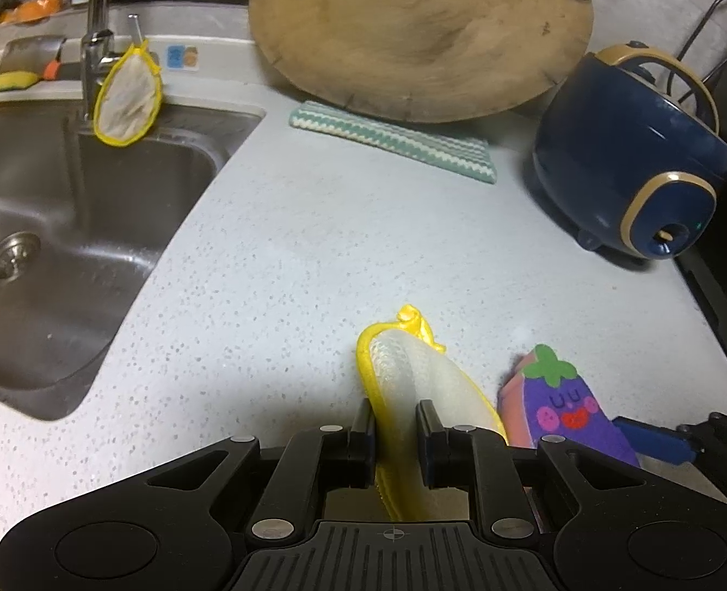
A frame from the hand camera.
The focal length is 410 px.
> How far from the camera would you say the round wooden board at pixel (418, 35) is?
38.6 centimetres
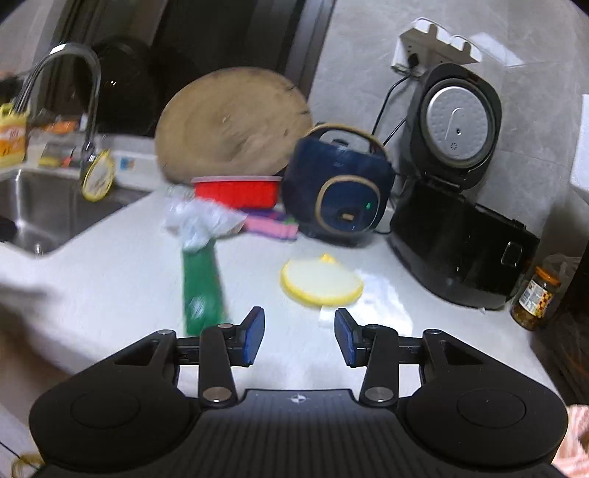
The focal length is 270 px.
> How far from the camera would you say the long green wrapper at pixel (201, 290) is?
24.5 centimetres
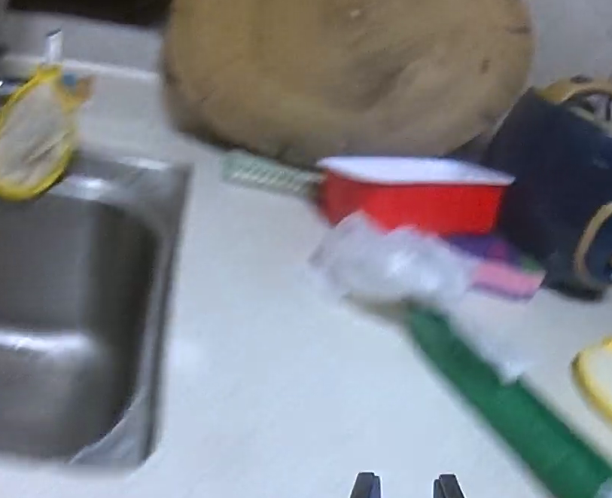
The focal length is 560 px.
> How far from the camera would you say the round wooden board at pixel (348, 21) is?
57.7 centimetres
